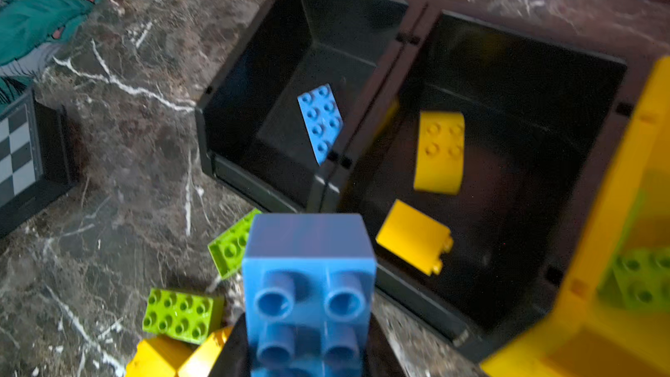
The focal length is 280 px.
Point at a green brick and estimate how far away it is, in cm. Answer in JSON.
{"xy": [185, 316], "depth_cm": 23.2}
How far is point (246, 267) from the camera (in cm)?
6.7
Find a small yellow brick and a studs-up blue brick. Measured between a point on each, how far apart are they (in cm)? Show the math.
Small yellow brick: pixel (440, 139), depth ≈ 21.5 cm
Studs-up blue brick: pixel (310, 259), depth ≈ 6.7 cm
Offset across the image ≈ 11.2 cm
Depth offset = 21.5 − 6.7 = 14.8 cm
Distance = √(offset across the image² + depth offset²) = √(11.2² + 14.8²) = 18.6 cm
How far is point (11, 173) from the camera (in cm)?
31.5
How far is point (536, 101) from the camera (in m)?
0.201
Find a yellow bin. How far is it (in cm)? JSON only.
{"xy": [601, 354], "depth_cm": 17.3}
